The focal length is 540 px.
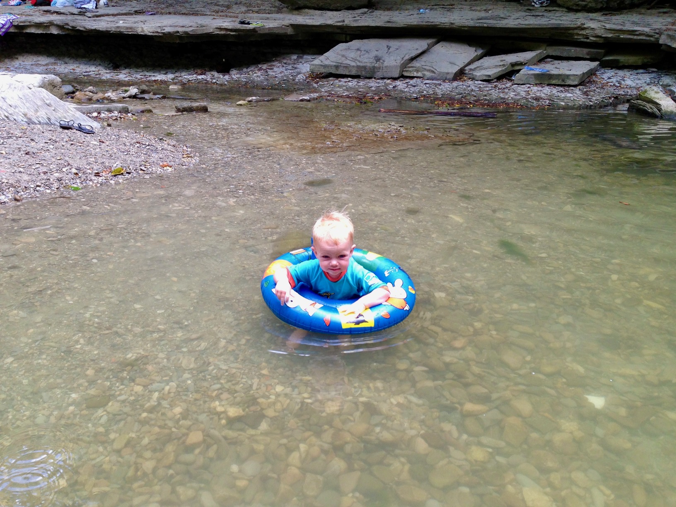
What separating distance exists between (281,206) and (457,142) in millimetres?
2955

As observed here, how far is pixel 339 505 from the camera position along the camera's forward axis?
1.89m

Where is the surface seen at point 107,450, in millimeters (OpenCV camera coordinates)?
(-893, 763, 2082)

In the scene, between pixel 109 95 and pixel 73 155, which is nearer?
pixel 73 155

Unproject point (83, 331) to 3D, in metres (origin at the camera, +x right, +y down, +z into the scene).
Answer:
(-1.32, 0.40, 2.78)

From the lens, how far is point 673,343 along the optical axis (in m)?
2.70

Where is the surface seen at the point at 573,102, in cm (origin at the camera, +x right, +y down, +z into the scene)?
(390, -251, 890)

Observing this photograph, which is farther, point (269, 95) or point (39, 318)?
point (269, 95)

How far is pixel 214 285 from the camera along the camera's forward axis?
3.25 meters

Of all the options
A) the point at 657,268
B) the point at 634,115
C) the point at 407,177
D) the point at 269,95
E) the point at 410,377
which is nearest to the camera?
the point at 410,377

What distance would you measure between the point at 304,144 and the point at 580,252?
3.62 meters

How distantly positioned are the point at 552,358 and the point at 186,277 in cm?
213

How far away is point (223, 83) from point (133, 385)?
10.2 meters

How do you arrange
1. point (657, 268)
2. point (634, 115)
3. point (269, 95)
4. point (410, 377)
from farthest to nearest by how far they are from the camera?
1. point (269, 95)
2. point (634, 115)
3. point (657, 268)
4. point (410, 377)

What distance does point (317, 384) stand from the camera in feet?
8.09

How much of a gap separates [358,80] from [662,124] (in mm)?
5522

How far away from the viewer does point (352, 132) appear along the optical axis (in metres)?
7.00

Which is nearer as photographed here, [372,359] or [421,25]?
[372,359]

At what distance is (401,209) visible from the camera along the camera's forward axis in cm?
439

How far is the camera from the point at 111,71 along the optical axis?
12656mm

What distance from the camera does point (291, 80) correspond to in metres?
11.4

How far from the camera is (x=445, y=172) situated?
210 inches

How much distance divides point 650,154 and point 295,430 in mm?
5599
